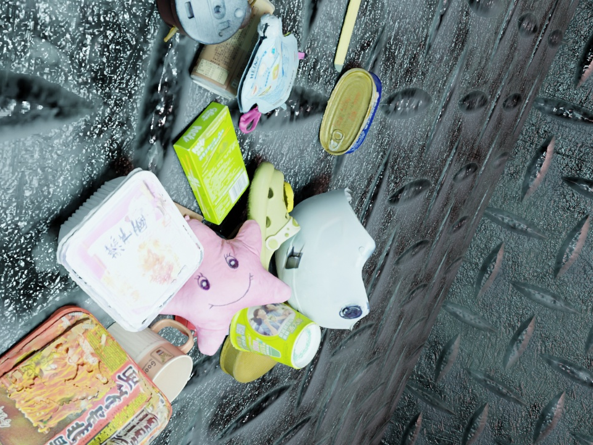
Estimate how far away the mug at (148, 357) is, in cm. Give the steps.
Edge pixels: (113, 323), (177, 395)
Physical size ≈ 13.0 cm
Size in pixels = sqrt((177 - 113)^2 + (395 - 323)^2) = 96 px
Focal length ≈ 570 px
Depth = focal length * physical size / size in pixels = 570 * 13.0 / 96 = 77.2 cm
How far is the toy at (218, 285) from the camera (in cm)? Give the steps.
Edge pixels: (204, 224), (205, 355)
Physical size ≈ 17.6 cm
Size in pixels = sqrt((205 - 204)^2 + (355 - 224)^2) = 131 px
Depth = focal length * physical size / size in pixels = 570 * 17.6 / 131 = 76.6 cm
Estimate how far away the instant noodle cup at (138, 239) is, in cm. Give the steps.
Edge pixels: (175, 204), (86, 294)
Physical size ≈ 14.5 cm
Size in pixels = sqrt((175 - 86)^2 + (294 - 204)^2) = 127 px
Depth = focal length * physical size / size in pixels = 570 * 14.5 / 127 = 65.1 cm
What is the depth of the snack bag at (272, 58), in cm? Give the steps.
Edge pixels: (275, 15), (243, 112)
Physical size ≈ 12.2 cm
Size in pixels = sqrt((275 - 243)^2 + (112 - 15)^2) = 102 px
Depth = focal length * physical size / size in pixels = 570 * 12.2 / 102 = 68.2 cm
